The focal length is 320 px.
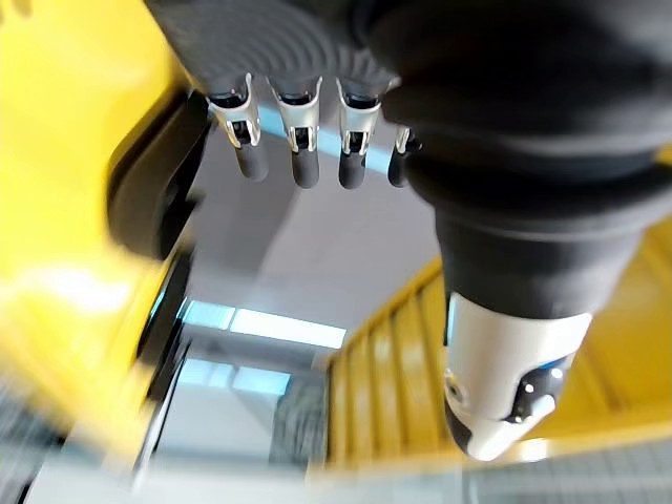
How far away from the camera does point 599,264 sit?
0.06 meters

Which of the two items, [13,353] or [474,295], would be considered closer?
[474,295]

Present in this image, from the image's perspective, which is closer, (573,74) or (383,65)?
(573,74)

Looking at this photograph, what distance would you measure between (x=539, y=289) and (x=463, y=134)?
0.124 feet

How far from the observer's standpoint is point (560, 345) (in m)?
0.07

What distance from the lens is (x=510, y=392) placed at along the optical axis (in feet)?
0.32

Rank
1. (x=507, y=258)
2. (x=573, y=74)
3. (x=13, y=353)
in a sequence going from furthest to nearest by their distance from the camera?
1. (x=13, y=353)
2. (x=507, y=258)
3. (x=573, y=74)

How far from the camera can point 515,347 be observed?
8.7 centimetres

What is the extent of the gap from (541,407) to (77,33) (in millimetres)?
237

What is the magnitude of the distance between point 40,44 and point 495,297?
0.19 meters

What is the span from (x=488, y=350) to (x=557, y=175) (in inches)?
2.20

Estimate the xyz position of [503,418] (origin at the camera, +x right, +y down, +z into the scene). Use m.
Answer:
(0.052, 0.052, 0.105)

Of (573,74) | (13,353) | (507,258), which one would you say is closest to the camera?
(573,74)

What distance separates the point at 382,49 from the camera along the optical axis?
0.07 meters

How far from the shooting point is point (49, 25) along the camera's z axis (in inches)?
4.87

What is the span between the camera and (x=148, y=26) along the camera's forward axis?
0.21 metres

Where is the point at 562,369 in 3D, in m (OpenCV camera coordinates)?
(0.060, 0.030, 0.088)

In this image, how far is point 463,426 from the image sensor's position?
0.397 feet

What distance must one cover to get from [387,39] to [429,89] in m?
0.01

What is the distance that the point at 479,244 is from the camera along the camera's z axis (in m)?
0.07

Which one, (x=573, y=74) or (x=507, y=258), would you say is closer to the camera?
(x=573, y=74)

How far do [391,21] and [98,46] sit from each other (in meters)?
0.18

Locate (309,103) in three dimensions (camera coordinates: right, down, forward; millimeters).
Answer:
(-19, -85, 172)
